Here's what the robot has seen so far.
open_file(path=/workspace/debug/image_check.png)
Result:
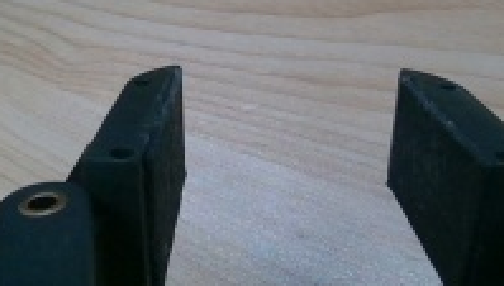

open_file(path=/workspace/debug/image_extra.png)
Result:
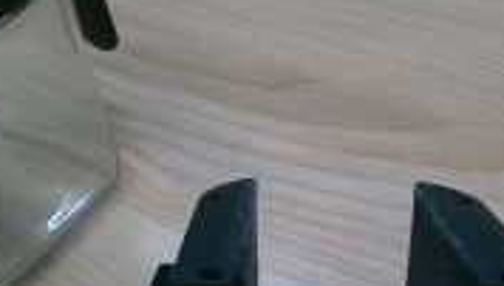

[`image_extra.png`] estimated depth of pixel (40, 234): 18.3 cm
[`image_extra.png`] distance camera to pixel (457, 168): 18.9 cm
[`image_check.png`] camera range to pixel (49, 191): 7.2 cm
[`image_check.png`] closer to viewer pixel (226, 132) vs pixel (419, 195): Pixel (419, 195)
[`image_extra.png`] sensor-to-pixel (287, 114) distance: 21.7 cm
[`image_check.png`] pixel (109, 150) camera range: 7.6 cm
